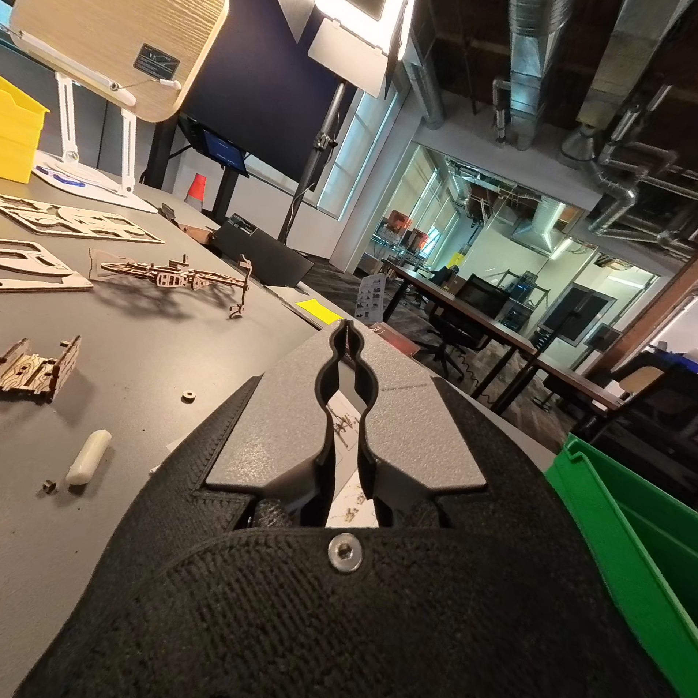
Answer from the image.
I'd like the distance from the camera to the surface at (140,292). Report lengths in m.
0.311 meters

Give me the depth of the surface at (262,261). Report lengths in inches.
24.8 inches

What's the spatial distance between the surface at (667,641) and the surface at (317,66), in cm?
243.7 centimeters

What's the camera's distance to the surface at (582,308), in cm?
166.1 centimeters

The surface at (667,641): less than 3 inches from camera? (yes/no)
No

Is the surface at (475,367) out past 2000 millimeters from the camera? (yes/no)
Yes

